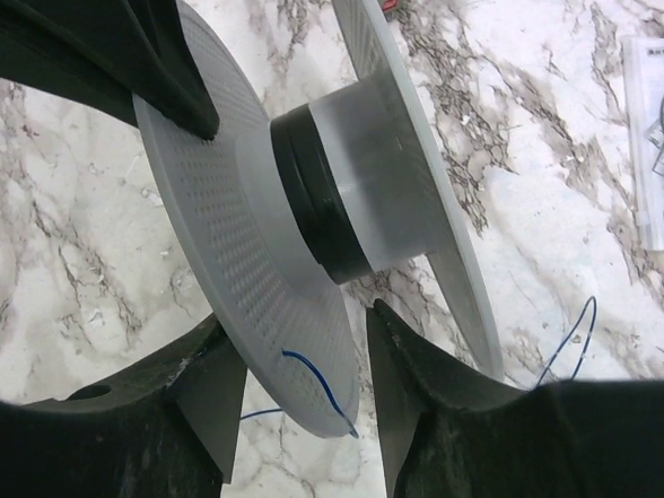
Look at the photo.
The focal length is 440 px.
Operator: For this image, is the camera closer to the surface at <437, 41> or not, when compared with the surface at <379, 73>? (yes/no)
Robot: No
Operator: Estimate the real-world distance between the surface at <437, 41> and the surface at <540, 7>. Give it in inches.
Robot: 3.7 inches or so.
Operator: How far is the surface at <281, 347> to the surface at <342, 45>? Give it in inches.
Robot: I get 11.3 inches.
